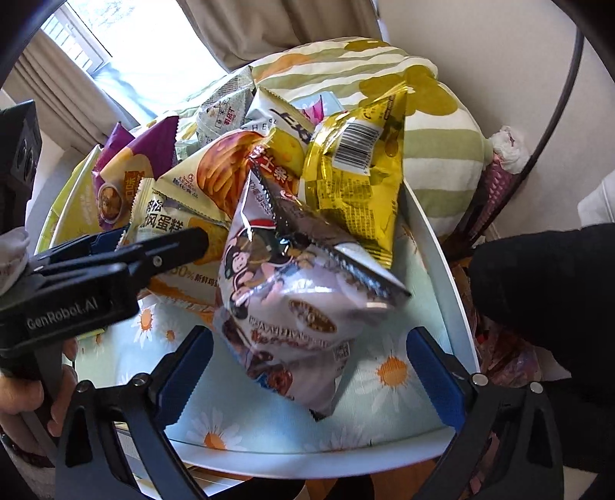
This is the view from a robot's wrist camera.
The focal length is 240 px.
Q1. Which one is closer to the lens, the surface at (158, 344) or the surface at (321, 284), in this image? Return JSON.
A1. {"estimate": "surface at (321, 284)"}

Q2. Give the range difference of the surface at (374, 210) relative to the surface at (174, 370). Measure in centimetres. No need to be exact. Return JSON.
A2. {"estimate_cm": 5}

Q3. Camera-wise, the surface at (298, 125) or the surface at (291, 233), which is closer? Return JSON.
A3. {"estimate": "surface at (291, 233)"}

Q4. Tell me the distance between the camera and the surface at (449, 392). Measure in centimetres. No need to be exact. Return JSON.
A4. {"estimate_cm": 7}

Q5. how far between the surface at (291, 233) and the surface at (321, 284)
Measure in centimetres. No need to be exact. Return JSON.
A5. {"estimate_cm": 3}

Q6. Not the pixel distance, the real one: how far is the surface at (449, 392) from the surface at (174, 370)? Measure in centimetres. No need to be exact. Return JSON.
A6. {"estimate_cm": 11}

Q7. In the actual world, the surface at (374, 210) is how far from the surface at (158, 344)? Measure in centimetres. No need to be exact. Return JSON.
A7. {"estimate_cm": 24}

